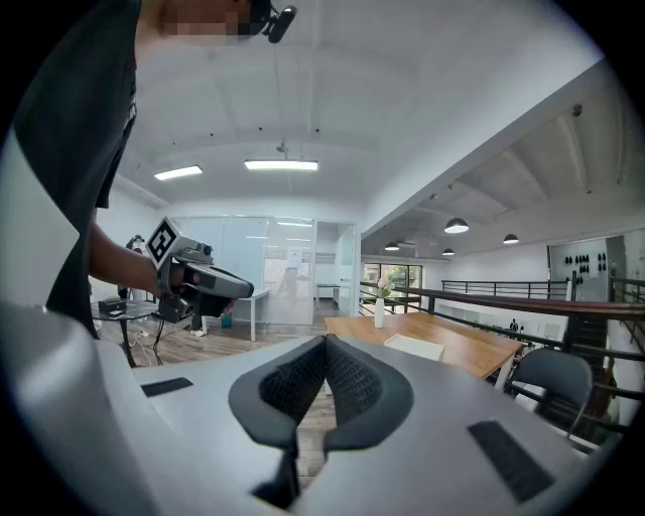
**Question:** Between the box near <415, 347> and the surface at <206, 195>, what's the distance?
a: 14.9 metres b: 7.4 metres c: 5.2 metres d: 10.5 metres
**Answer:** c

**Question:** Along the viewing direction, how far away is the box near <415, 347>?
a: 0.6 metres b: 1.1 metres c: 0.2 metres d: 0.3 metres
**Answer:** a

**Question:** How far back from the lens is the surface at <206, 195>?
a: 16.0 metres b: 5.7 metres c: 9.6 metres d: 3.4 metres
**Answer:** d

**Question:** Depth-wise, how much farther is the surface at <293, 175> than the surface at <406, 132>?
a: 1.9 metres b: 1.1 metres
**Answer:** a

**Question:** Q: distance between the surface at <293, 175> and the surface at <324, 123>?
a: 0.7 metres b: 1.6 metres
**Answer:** b

